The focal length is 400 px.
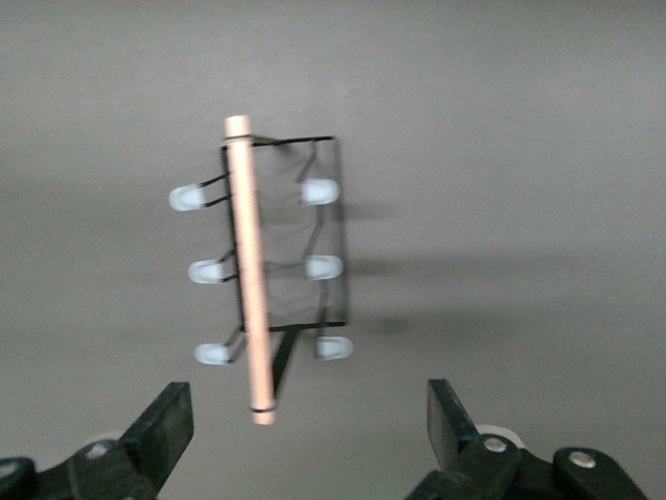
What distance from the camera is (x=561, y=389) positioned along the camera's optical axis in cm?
50.9

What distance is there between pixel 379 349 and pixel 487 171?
0.249 metres

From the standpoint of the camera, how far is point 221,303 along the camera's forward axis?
501 mm

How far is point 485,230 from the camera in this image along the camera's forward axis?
47.2cm

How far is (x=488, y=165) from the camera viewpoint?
0.456 meters

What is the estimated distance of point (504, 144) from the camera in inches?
17.77

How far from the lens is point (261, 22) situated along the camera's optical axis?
43.4cm

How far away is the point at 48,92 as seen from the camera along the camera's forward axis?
0.455 metres

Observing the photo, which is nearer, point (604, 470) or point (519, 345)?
point (604, 470)

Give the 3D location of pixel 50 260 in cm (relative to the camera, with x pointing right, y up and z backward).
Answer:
(-35.5, -0.8, -49.6)

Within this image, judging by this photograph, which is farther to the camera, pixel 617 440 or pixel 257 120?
pixel 617 440

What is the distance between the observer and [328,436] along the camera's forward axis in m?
0.534

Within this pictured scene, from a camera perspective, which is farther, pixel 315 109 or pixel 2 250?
pixel 2 250

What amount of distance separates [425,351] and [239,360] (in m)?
0.236

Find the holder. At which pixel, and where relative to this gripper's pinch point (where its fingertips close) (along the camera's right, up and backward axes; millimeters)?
[249, 271], offset (-57, 49, -149)

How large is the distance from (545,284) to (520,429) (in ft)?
0.643

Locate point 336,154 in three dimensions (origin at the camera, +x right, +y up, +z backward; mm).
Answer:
(0, 114, -460)

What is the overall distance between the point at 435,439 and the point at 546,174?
40.9 centimetres
